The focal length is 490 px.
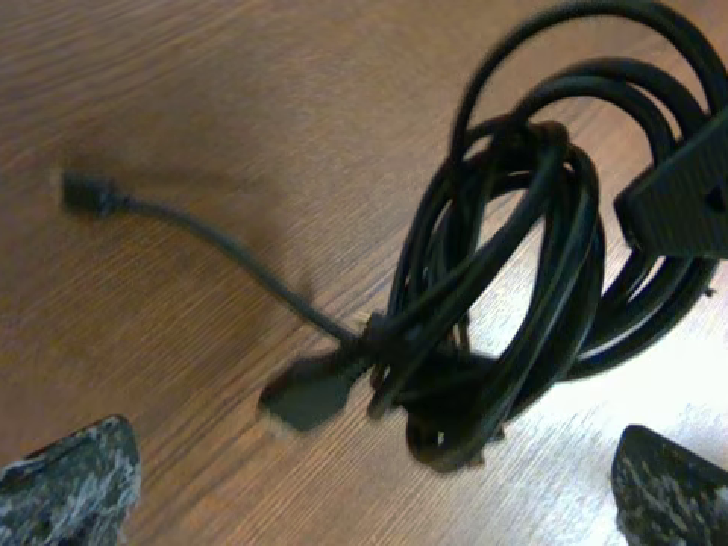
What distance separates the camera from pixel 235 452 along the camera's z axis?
0.220 metres

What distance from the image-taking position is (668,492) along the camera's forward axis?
3.06 inches

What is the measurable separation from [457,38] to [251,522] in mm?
304

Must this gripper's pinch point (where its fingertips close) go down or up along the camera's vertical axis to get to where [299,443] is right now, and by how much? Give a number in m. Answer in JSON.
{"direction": "down", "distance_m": 0.046}

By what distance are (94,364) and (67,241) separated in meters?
0.054

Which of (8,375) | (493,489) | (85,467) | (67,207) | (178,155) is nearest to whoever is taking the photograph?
(85,467)

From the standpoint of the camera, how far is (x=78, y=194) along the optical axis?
0.721 feet

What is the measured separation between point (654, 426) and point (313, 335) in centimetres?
23.4

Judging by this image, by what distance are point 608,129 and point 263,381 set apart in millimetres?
303

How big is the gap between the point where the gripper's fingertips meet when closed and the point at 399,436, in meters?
0.162

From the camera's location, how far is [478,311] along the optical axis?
0.922 ft

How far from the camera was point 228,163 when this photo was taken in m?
0.247

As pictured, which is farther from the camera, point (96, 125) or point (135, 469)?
point (96, 125)

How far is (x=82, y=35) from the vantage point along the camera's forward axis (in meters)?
0.236

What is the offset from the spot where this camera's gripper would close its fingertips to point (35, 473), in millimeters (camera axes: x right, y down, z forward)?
(-50, -5, -24)

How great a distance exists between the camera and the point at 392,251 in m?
0.270

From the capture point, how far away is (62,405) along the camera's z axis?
20.2 centimetres

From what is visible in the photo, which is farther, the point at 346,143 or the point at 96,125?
the point at 346,143

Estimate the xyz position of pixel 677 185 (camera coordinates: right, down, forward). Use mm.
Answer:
(74, -21, 113)

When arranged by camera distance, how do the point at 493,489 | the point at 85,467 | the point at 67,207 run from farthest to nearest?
the point at 493,489 → the point at 67,207 → the point at 85,467

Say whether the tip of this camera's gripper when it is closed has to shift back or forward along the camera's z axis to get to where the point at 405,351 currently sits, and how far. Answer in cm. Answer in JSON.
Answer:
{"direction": "forward", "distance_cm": 4.7}

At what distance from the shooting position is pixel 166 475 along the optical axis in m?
0.209

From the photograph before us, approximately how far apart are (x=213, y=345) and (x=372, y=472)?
0.098m

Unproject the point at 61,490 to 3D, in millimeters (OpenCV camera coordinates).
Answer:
(-44, 32, 73)

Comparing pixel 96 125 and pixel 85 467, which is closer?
pixel 85 467

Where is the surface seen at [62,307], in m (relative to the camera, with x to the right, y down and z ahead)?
(-0.125, 0.014, 0.209)

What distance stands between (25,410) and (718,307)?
0.432 metres
